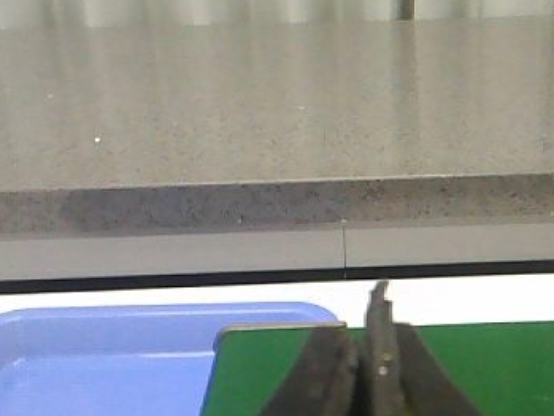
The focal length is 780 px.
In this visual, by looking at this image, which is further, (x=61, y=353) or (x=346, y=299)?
(x=346, y=299)

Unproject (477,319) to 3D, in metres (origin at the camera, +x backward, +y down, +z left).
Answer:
(-0.590, 0.087, -0.154)

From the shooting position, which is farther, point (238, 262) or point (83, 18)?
point (83, 18)

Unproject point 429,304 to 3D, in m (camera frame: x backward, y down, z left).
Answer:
(-0.617, 0.077, -0.122)

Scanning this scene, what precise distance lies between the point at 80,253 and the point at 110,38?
560 mm

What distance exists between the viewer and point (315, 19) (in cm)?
114.3

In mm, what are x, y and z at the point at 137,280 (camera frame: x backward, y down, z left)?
(-683, 61, 118)

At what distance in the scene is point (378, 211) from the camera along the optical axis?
63.4 centimetres

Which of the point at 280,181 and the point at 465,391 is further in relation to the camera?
the point at 280,181

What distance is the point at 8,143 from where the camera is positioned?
0.750 metres

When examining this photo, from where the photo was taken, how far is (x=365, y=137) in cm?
70.7

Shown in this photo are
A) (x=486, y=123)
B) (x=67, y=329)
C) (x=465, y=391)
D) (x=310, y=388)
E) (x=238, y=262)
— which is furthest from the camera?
(x=486, y=123)

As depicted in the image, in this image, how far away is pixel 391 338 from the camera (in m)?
0.102

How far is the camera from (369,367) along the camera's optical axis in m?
0.100

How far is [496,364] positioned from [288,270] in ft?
0.875

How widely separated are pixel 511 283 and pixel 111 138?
385 mm

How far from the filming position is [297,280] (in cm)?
67.4

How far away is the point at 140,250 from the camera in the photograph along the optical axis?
2.191 feet

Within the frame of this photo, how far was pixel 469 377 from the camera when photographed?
1.384 ft

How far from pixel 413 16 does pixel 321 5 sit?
137 millimetres

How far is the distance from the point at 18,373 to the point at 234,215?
0.640 feet

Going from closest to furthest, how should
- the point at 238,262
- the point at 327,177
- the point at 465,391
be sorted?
the point at 465,391, the point at 327,177, the point at 238,262

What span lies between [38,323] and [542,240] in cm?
39.8
